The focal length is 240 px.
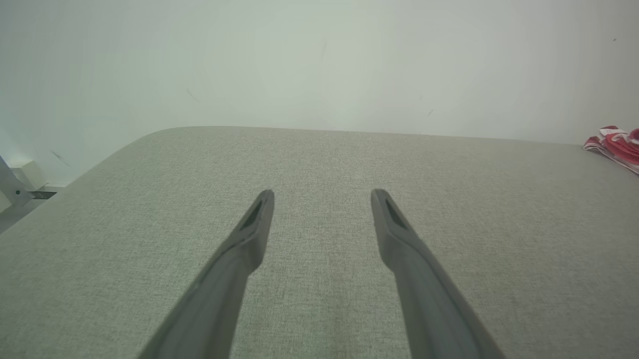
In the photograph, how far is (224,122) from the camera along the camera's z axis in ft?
2.076

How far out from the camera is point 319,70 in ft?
1.853

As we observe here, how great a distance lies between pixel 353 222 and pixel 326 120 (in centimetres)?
44.2

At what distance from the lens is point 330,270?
0.663ft

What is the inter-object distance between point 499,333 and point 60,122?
101.0 centimetres

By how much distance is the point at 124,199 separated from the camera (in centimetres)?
27.3

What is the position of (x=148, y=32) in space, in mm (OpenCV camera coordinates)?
(-384, -357, 518)

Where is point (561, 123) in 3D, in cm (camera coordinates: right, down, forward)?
(65.2, -18.0, 61.4)

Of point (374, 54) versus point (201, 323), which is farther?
point (374, 54)

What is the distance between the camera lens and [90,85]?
57.6cm

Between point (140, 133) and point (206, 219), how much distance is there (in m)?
0.583

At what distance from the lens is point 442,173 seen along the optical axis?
1.059ft

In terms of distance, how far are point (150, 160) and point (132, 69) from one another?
38.5 cm

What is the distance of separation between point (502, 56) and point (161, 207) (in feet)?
2.411

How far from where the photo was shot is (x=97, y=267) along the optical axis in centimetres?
19.9

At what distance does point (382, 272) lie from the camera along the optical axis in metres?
0.201

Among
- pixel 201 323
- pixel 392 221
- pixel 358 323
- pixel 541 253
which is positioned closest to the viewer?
pixel 201 323

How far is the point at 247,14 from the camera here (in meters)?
0.506

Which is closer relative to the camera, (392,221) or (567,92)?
(392,221)

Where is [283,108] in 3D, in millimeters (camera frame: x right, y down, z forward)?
(-92, -209, 613)

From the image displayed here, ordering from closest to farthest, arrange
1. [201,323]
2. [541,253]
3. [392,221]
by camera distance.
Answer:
[201,323] → [392,221] → [541,253]

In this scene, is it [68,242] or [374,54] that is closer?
[68,242]

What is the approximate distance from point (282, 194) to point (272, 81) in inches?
16.17
